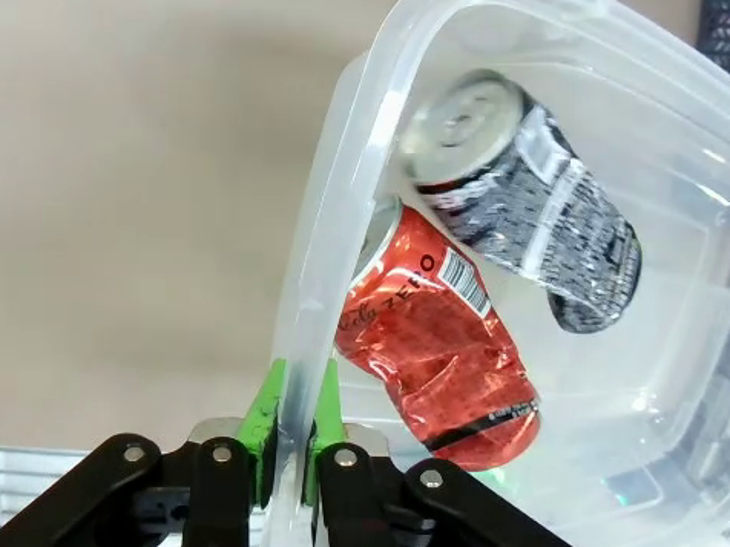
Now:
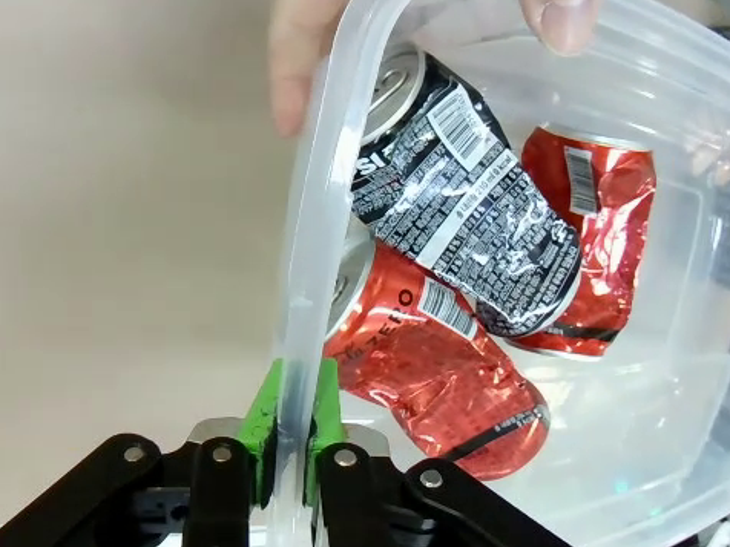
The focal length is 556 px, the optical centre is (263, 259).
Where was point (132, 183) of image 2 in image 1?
[142, 20]
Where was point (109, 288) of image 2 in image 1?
[103, 138]
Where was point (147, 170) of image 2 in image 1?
[160, 8]
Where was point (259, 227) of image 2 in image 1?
[275, 84]
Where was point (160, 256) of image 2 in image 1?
[164, 105]
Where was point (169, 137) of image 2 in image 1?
out of view
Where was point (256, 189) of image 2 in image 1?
[274, 42]
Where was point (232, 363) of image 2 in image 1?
[234, 240]
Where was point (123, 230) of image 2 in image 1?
[126, 71]
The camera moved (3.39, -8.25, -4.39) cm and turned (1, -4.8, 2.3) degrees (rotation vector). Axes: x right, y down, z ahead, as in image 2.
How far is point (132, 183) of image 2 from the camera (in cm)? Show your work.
Same point in image 1: (142, 20)
Lens distortion: too large to triangulate
Depth by eye: about 35.0 cm
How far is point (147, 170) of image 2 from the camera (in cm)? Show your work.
Same point in image 1: (160, 8)
Lens distortion: too large to triangulate
Depth by eye: about 35.0 cm
